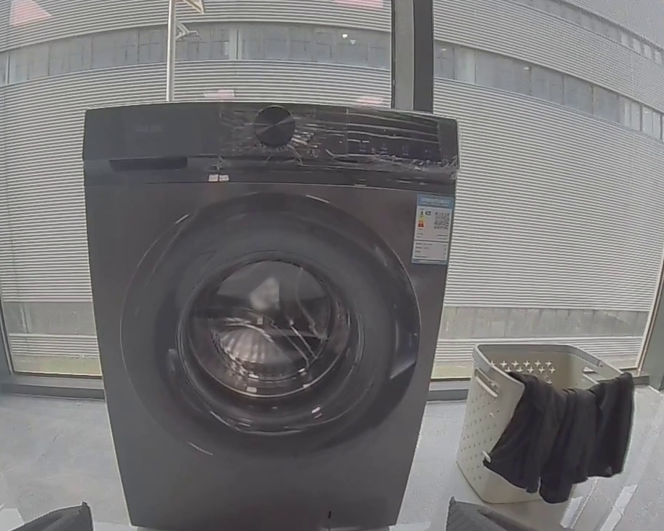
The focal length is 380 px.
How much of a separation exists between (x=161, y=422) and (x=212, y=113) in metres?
0.52

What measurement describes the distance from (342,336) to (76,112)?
1126mm

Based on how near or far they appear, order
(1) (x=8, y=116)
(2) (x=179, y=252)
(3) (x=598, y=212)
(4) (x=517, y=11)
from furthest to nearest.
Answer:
(3) (x=598, y=212) → (4) (x=517, y=11) → (1) (x=8, y=116) → (2) (x=179, y=252)

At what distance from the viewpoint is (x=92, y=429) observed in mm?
946

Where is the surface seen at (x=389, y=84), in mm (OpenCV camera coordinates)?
(200, -590, 1214)

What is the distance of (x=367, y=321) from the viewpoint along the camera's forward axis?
2.054 feet

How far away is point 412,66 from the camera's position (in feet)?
3.54

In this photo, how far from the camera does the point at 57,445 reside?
838mm

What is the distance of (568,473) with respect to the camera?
2.372 ft

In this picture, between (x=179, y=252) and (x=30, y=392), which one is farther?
(x=30, y=392)

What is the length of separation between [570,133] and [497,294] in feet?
2.28

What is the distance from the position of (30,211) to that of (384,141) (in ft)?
3.92

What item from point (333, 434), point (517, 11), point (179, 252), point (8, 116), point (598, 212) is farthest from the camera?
point (598, 212)

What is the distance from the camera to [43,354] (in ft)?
3.70

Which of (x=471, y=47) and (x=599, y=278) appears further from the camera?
(x=599, y=278)

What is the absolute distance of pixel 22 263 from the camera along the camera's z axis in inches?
42.03

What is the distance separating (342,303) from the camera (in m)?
0.61

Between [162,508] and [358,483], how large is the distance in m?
0.40

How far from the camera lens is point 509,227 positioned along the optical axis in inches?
54.68

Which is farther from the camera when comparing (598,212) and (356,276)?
(598,212)

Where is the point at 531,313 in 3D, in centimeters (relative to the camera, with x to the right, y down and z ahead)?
(81.3, 17.3, 147.5)

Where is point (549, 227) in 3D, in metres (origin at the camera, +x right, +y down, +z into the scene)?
(0.854, -0.162, 1.426)

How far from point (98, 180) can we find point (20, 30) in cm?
108.4
